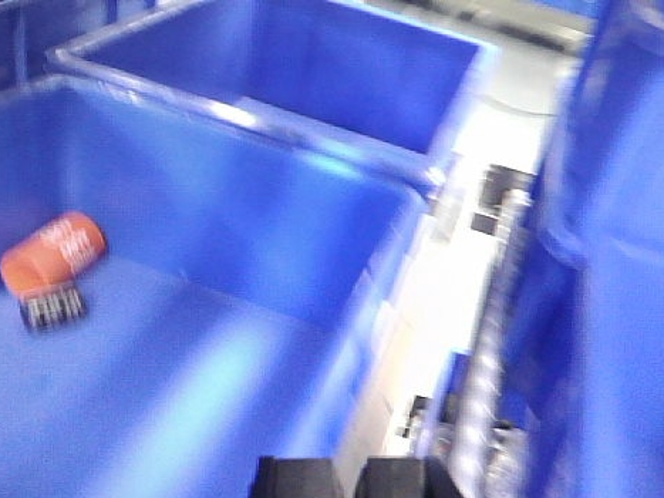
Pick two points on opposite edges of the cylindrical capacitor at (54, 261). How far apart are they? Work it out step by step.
Real size ≈ 4.5 cm
Edges: (36, 233), (68, 281)
Size in the image = sqrt((68 - 36)^2 + (281 - 233)^2) = 58 px
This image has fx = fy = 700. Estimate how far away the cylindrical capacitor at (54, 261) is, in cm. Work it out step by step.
Distance from the camera = focal length * real size / size in the image = 700 * 4.5 / 58 = 54.3 cm
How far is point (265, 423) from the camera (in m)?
0.54
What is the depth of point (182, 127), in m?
0.58
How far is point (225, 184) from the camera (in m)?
0.57
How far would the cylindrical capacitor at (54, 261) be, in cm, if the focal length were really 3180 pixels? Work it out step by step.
Distance from the camera = focal length * real size / size in the image = 3180 * 4.5 / 58 = 246.7 cm
